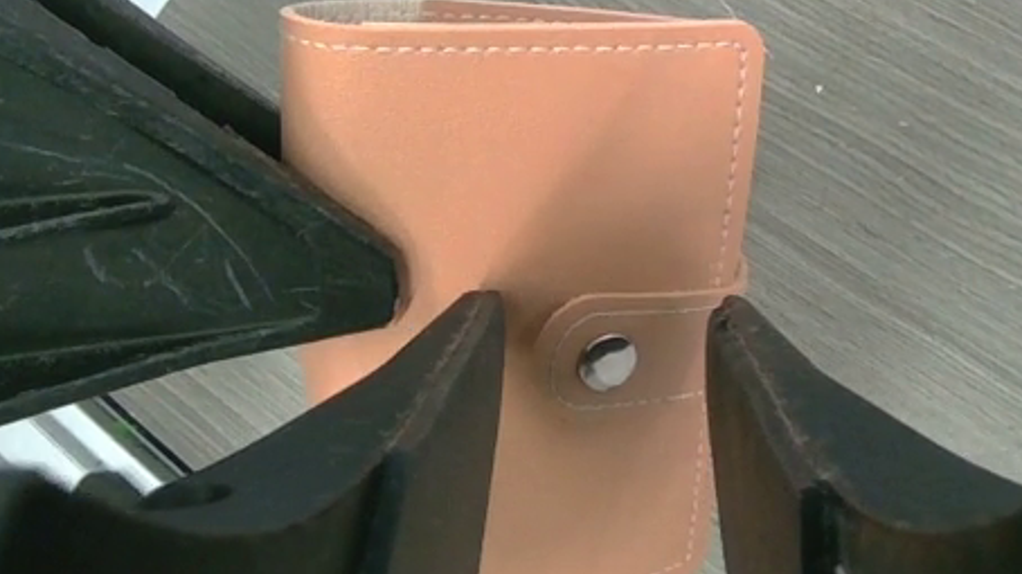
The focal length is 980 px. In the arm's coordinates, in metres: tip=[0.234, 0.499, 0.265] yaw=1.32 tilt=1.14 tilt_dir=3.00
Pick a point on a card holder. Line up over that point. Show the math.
Card holder: at (527, 136)
Going straight down, the gripper lands at: (598, 316)
Error right in the image ≈ -0.006 m
Error up in the image ≈ 0.023 m
Image right, in the arm's axes = (cos(yaw), sin(yaw)) = (cos(1.32), sin(1.32)) = (0.248, 0.969)
Image up, in the arm's axes = (-sin(yaw), cos(yaw)) = (-0.969, 0.248)
Move = error right × image right + error up × image up = -0.006 × (0.248, 0.969) + 0.023 × (-0.969, 0.248) = (-0.024, 0.000) m
New position = tip + move = (0.234, 0.499) + (-0.024, 0.000) = (0.210, 0.499) m
Distance to move = √((-0.024)² + 0.000²) = 0.024 m
Lined up to begin with (within 0.02 m)? 0.024 ≥ 0.02, so no
